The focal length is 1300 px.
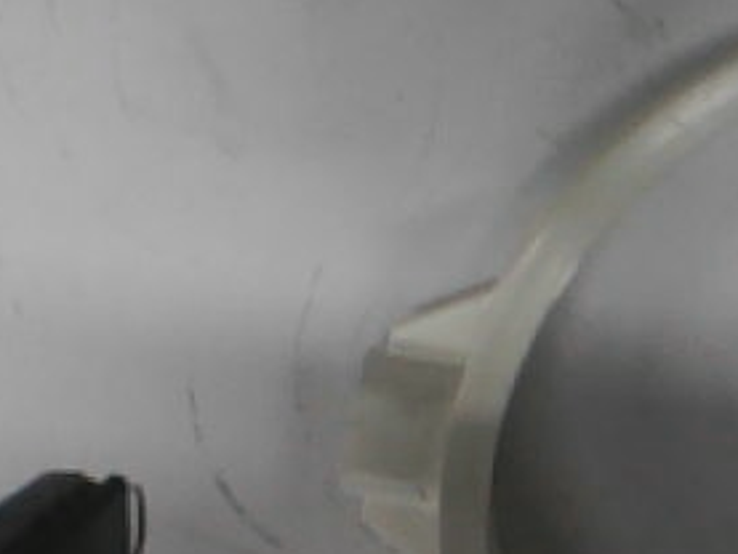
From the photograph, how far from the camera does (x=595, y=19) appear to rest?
15.3cm

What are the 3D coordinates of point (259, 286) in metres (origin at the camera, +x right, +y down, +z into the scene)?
(-0.013, 0.001, 0.162)

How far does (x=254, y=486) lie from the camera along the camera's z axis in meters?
0.17

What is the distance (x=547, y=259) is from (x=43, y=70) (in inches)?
2.55

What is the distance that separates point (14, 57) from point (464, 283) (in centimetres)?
6.1

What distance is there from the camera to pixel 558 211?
15.5cm

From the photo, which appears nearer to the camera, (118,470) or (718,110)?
(718,110)

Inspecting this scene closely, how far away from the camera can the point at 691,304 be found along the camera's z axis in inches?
6.16

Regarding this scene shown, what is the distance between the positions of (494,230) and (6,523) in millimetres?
73

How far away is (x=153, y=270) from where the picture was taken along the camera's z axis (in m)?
0.16

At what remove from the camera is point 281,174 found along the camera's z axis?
16.0 cm

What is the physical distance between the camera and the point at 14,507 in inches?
4.29

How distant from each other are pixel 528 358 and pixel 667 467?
2.2 cm

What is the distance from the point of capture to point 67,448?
16.8 cm

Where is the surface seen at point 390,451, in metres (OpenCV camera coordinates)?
(0.003, 0.021, 0.156)

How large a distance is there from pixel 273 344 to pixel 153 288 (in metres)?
0.02

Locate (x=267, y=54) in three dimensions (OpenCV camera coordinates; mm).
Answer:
(-12, -27, 158)

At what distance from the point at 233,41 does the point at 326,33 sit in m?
0.01

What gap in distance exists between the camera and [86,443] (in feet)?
0.55
